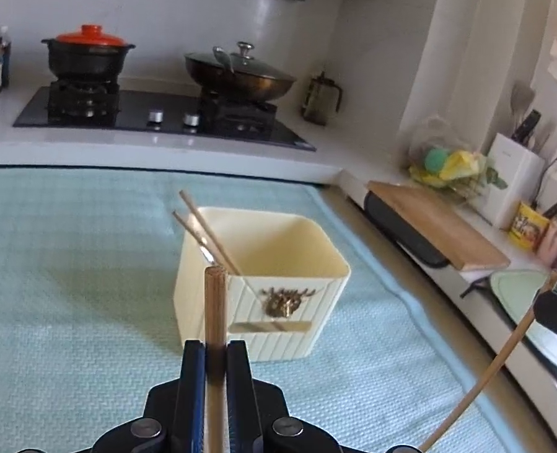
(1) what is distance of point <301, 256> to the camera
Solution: 18.7 inches.
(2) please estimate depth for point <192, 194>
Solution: 27.8 inches.
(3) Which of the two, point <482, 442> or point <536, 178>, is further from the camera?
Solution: Point <536, 178>.
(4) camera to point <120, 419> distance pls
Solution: 11.6 inches.
